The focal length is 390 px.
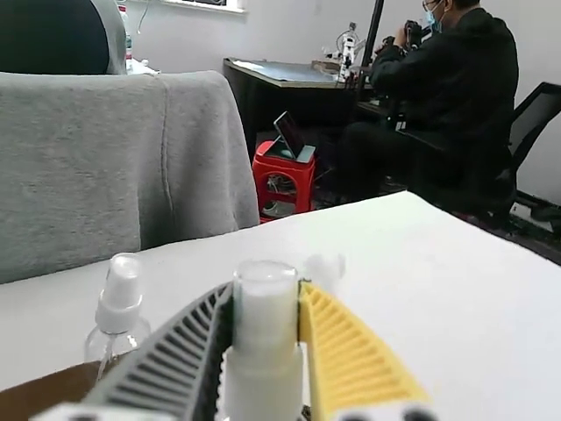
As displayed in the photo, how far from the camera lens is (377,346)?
3.86 inches

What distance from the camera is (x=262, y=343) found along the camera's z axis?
4.64 inches

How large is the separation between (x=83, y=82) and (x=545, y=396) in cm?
59.3

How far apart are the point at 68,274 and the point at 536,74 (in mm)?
2727

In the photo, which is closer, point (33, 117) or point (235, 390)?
point (235, 390)

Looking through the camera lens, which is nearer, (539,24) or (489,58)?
(489,58)

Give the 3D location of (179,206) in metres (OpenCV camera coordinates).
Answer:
(-0.159, -0.007, 0.605)

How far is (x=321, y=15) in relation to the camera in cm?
273.4

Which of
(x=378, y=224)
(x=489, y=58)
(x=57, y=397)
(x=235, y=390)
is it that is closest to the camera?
(x=235, y=390)

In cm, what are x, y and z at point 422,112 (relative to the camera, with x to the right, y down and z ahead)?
(55.8, -39.6, 159.5)

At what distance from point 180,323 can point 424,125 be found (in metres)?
1.658

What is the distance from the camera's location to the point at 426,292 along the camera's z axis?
0.526 m

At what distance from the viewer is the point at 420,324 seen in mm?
468

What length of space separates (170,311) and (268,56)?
251.4 cm

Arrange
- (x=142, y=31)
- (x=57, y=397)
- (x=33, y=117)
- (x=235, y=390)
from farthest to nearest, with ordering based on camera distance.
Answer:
(x=142, y=31), (x=33, y=117), (x=57, y=397), (x=235, y=390)

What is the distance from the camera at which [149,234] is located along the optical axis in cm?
58.7

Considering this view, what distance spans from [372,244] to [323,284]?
5.34 inches

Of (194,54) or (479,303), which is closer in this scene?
(479,303)

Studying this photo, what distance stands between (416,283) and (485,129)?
1.181 metres

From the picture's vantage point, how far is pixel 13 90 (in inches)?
15.78

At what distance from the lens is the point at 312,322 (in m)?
0.108

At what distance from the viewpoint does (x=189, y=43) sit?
240.0cm

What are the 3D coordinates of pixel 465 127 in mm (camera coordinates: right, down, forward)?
(690, -317, 1508)
